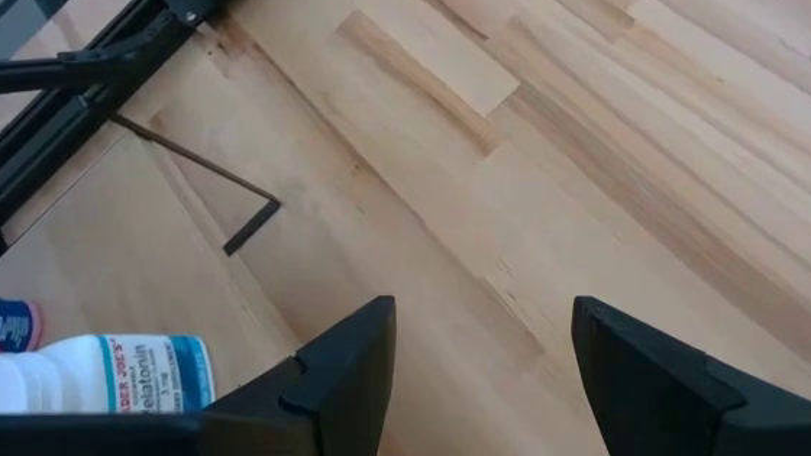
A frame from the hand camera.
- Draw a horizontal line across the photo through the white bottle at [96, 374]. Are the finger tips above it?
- Yes.
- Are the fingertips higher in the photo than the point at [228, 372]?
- Yes.
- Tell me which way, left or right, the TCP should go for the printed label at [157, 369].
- left
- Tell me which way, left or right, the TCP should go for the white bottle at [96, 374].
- left
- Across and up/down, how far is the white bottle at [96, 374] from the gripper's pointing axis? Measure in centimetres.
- Go 14 cm left and 5 cm down.
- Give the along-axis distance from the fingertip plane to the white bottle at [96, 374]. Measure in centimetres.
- Something like 5 cm.
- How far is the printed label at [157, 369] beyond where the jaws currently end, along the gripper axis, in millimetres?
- Estimated 67 mm.
